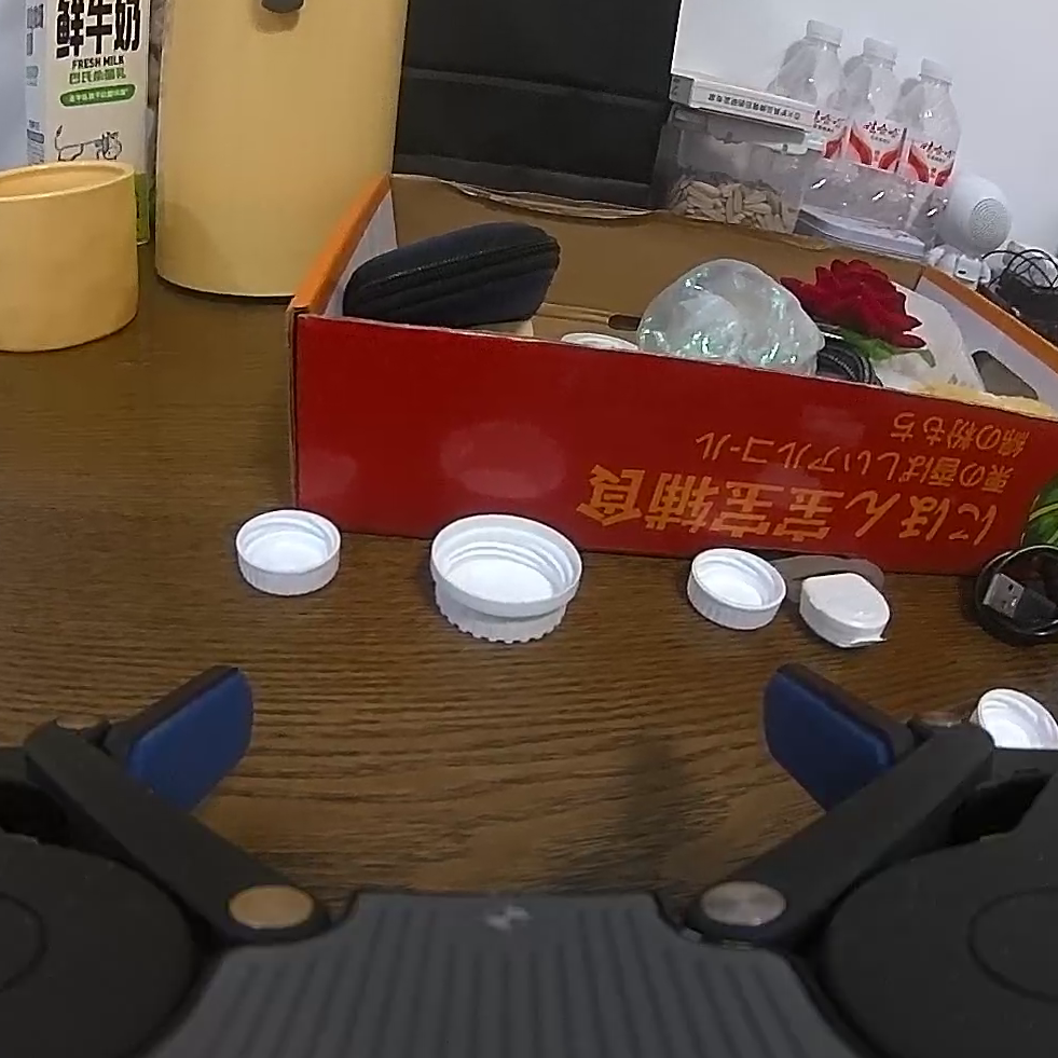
[request] Seen from the camera, which is farther off, the white bottle cap seen at (289, 553) or the milk carton? Answer in JSON.
[reply] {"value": "milk carton"}
[request] How far apart are the black pouch seen at (475, 276) and the red cardboard box seen at (415, 427) in real space, point to point, in cm? Answer in JSON.
[reply] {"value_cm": 6.8}
[request] How far should the jaws open to grab the white bottle cap seen at (289, 553), in cm? Answer in JSON.
[reply] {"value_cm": 2.9}
[request] Which has more distance from the camera: the red cardboard box or the yellow mug? Answer in JSON.
[reply] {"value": "yellow mug"}
